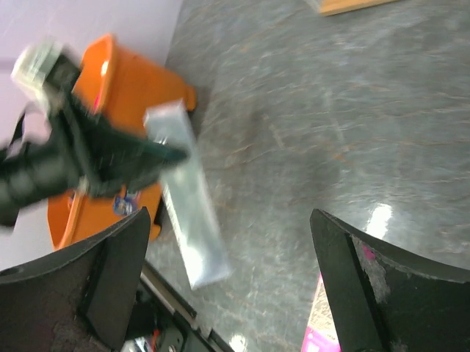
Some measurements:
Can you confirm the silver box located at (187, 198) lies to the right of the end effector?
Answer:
No.
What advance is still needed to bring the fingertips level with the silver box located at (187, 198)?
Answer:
Along the tool axis, the silver box located at (187, 198) sits beyond the tool tip by 0.077 m.
